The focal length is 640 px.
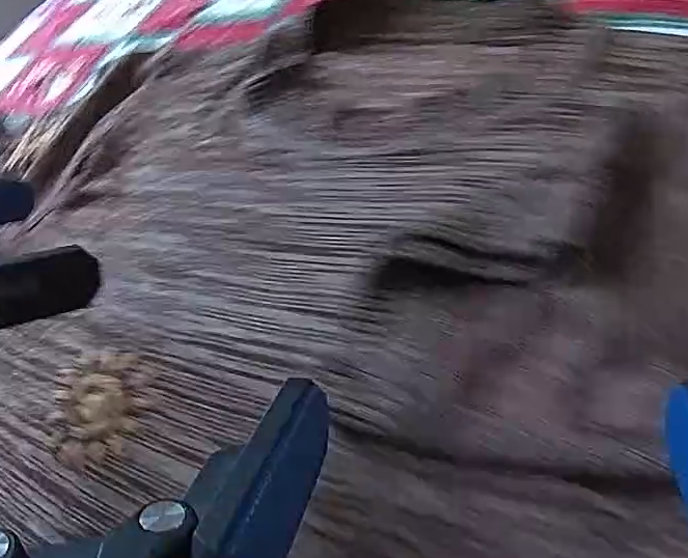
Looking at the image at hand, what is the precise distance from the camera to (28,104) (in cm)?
49.5

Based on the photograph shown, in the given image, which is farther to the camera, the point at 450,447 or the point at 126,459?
the point at 126,459

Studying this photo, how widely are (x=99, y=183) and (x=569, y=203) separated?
252mm

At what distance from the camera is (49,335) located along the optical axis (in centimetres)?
26.6

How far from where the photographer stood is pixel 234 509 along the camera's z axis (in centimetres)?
8.4

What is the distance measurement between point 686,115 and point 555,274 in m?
0.079

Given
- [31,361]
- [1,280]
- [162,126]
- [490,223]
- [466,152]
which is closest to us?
[1,280]

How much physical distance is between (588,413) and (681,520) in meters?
0.037

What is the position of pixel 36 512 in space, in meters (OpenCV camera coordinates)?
(-0.117, 0.086, 0.206)

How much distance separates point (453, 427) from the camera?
16.3 centimetres

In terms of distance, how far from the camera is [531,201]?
0.652 ft

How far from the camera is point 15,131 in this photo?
0.463 meters

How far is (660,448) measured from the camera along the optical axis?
13.1cm

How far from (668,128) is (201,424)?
18.5cm

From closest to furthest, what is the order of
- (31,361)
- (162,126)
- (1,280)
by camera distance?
(1,280) < (31,361) < (162,126)

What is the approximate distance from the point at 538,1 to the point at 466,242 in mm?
143

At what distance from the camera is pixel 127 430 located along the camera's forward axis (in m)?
0.214

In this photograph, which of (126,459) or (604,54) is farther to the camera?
(604,54)

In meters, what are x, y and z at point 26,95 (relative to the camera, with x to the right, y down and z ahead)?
(-0.298, -0.154, 0.514)

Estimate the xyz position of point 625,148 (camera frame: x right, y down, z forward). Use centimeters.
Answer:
(9.3, -4.3, 19.4)

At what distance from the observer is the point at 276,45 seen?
1.106 ft

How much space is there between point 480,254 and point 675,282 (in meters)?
0.061

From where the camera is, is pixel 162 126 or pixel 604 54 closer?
pixel 604 54
